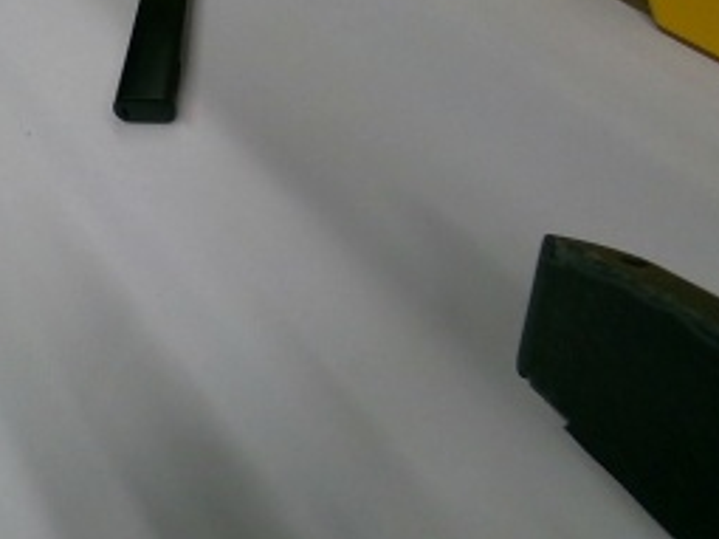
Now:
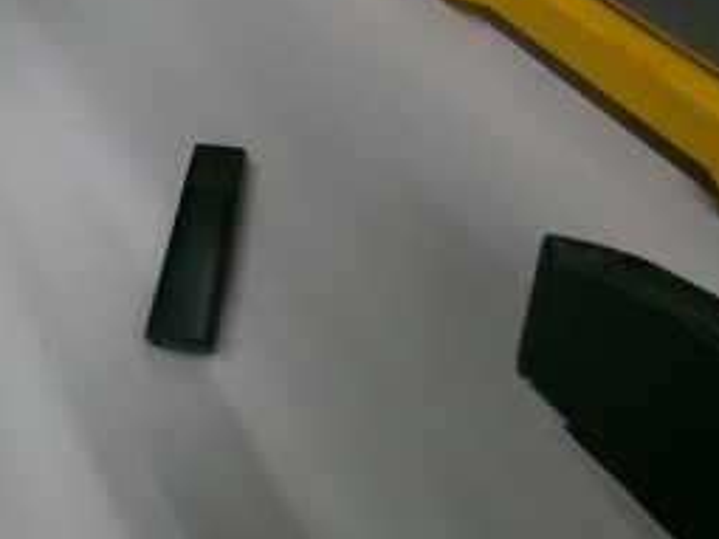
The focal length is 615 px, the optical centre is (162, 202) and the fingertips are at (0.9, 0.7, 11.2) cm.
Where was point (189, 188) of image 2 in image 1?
[144, 1]
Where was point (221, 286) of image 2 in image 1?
[177, 65]
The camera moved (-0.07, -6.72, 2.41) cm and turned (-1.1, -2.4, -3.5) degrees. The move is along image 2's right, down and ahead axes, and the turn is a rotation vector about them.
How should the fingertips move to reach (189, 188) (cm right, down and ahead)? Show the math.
Match in image 1: (144, 1)
Lens distortion: small
With the camera's turn undone = (144, 1) rotated by (1.1, 2.4, 3.5) degrees = (182, -12)
Shift in y = -12 - 188 = -200 px
Pixels from centre = -12 - 202 = -214 px
Depth = (focal length * move down - pixels from centre * move ahead) / shift = (615 * (-6.72) - (-214) * 2.41) / (-200) = (-4132.8 - (-515.74)) / (-200) = -3617.06 / (-200) = 18.1 cm
Right of the camera = (x - centre x) * depth / focal length = (189 - 162) * 18.1 / 615 = 0.8 cm
Down from the camera = (y - centre y) * depth / focal length = (188 - 202) * 18.1 / 615 = -0.4 cm
Offset = (right, down, depth) - fingertips = (0.8, -0.4, 18.1) - (0.9, 0.7, 11.2) = (-0.1, -1.1, 6.9) cm
Between the fingers? no
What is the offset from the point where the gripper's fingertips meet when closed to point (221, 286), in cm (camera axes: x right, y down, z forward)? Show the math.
Match in image 1: (177, 65)
Lens distortion: small
With the camera's turn undone = (177, 65) rotated by (1.1, 2.4, 3.5) degrees = (212, 54)
Shift in y = 54 - 286 = -232 px
Pixels from centre = 54 - 202 = -148 px
Depth = (focal length * move down - pixels from centre * move ahead) / shift = (615 * (-6.72) - (-148) * 2.41) / (-232) = (-4132.8 - (-356.68)) / (-232) = -3776.12 / (-232) = 16.3 cm
Right of the camera = (x - centre x) * depth / focal length = (221 - 162) * 16.3 / 615 = 1.6 cm
Down from the camera = (y - centre y) * depth / focal length = (286 - 202) * 16.3 / 615 = 2.2 cm
Offset = (right, down, depth) - fingertips = (1.6, 2.2, 16.3) - (0.9, 0.7, 11.2) = (0.7, 1.5, 5.1) cm
Between the fingers? no
